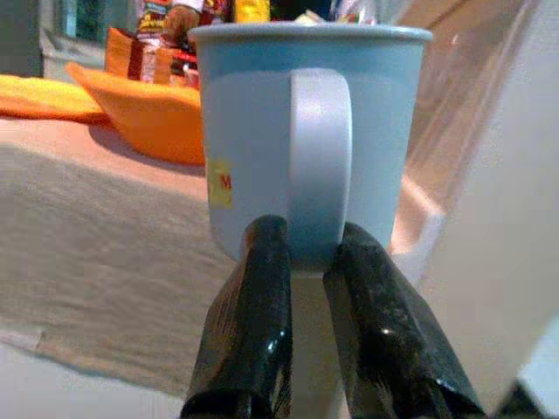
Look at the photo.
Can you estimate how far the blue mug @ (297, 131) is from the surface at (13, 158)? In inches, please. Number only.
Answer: 10.3
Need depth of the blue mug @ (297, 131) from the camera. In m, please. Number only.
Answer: 0.082
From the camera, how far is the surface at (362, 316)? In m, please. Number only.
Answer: 0.063
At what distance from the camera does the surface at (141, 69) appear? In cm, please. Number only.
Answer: 67.1
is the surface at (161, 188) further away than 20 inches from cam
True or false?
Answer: false
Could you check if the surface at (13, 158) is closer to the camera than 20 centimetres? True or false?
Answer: false
